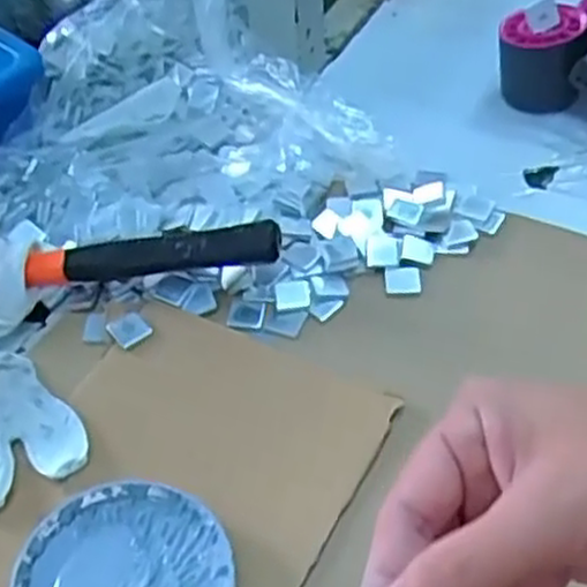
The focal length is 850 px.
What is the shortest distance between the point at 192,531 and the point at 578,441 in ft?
0.67

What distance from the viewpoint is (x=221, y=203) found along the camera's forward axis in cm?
55.5

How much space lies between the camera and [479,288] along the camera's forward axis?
0.52 meters

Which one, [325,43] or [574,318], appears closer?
[574,318]

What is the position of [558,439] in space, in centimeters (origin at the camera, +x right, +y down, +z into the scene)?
(7.9, 4.4, 25.7)

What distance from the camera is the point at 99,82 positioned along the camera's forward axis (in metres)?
0.65

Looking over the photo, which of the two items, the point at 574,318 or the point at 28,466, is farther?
the point at 574,318

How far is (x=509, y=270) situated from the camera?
0.53 meters

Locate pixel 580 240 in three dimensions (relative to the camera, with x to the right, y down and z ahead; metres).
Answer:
(0.174, -0.031, 0.532)

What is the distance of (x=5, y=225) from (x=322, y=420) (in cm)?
25.8

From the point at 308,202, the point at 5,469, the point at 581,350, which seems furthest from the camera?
the point at 308,202

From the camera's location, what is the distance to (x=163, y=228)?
0.55 metres

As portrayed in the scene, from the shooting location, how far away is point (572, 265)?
20.60 inches

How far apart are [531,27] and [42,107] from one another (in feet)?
1.17

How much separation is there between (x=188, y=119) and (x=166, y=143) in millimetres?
48

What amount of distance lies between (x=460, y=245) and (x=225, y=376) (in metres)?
0.17

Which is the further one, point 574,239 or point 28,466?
point 574,239

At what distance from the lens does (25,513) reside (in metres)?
0.41

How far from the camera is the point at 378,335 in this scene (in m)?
0.49

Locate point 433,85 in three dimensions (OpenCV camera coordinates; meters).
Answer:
(0.100, -0.149, 0.636)

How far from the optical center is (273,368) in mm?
468

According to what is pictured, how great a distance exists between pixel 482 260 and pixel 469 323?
49 mm

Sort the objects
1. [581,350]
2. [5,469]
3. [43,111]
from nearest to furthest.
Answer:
[5,469] → [581,350] → [43,111]
